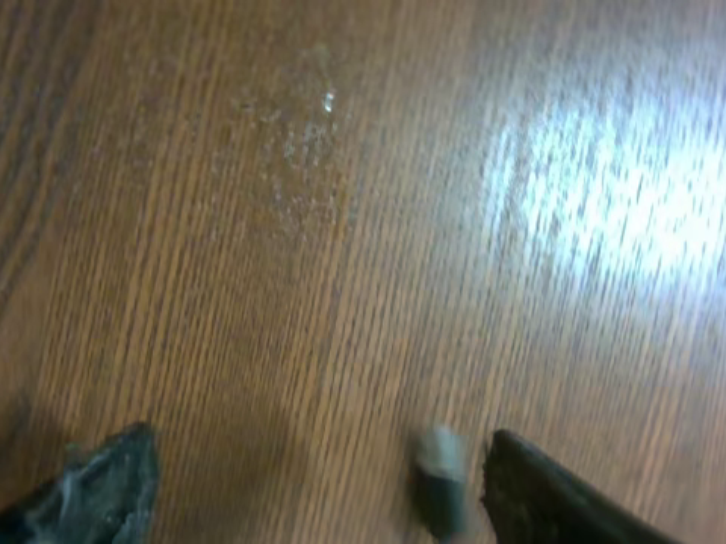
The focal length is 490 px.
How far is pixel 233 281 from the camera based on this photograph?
132mm

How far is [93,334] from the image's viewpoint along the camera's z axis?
0.409 ft

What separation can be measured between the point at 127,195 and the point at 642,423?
168mm

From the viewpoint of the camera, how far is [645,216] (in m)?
0.159

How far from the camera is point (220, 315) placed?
5.19 inches

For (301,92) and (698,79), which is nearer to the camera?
(301,92)

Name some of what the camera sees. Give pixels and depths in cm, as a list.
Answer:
- small grey plug (439,476): 14.6 cm

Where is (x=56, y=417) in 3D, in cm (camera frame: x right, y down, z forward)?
(-8.1, 3.9, 12.3)

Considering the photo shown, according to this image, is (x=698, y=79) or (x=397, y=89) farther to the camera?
(x=698, y=79)

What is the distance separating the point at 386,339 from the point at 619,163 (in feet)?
0.298

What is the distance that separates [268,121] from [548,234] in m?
0.089

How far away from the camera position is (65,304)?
123mm

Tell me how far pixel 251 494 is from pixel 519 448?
8.3 cm

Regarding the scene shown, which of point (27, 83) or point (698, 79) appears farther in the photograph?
point (698, 79)

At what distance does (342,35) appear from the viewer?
138 millimetres

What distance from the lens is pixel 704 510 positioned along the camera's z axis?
0.166 m

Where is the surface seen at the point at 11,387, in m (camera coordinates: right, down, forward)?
(-0.092, 0.030, 0.120)

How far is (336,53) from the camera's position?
0.452 ft
